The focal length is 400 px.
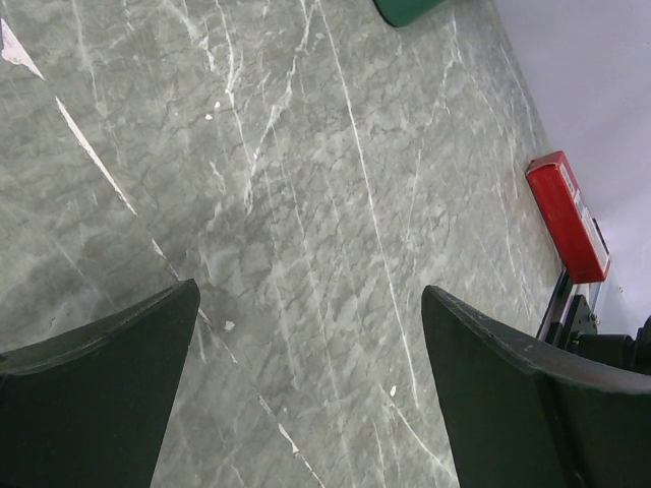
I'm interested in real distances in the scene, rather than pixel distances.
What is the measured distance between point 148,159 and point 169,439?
5.53 inches

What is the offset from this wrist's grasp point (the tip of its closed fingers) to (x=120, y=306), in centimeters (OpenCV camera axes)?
(-9.0, 1.1, 3.7)

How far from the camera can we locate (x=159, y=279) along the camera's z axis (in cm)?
20.0

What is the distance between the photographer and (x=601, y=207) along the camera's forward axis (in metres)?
0.669

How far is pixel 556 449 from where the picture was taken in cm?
6.4

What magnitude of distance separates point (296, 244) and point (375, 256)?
0.246ft

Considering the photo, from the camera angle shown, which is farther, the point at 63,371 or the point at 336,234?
the point at 336,234

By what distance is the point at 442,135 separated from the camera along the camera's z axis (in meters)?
0.404

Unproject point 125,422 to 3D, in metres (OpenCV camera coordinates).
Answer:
(-0.049, 0.044, 0.098)

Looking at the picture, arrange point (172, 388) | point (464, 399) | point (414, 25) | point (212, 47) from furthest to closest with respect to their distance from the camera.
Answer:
1. point (414, 25)
2. point (212, 47)
3. point (172, 388)
4. point (464, 399)

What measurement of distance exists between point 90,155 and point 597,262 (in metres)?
0.599

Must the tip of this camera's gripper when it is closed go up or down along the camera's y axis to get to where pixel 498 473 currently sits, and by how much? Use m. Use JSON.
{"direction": "down", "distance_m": 0.031}

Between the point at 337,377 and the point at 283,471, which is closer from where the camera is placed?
the point at 283,471

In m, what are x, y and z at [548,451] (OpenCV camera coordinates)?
(0.038, 0.034, 0.066)

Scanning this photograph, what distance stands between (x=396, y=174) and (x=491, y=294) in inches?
6.84

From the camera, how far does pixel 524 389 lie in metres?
0.073

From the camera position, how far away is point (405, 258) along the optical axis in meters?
0.329

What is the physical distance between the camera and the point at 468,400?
10.2 centimetres

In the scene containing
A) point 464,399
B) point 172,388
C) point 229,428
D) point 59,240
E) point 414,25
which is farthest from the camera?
point 414,25

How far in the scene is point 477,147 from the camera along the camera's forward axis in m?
0.448

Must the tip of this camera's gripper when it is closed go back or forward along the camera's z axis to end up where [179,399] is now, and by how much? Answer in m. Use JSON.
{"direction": "forward", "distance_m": 0.047}

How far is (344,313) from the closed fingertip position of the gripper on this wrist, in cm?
13.2

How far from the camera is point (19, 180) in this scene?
169 millimetres

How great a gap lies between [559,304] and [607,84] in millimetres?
330

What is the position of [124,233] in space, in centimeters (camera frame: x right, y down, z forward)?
(-9.7, -0.6, 19.2)

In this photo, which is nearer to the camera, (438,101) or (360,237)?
(360,237)
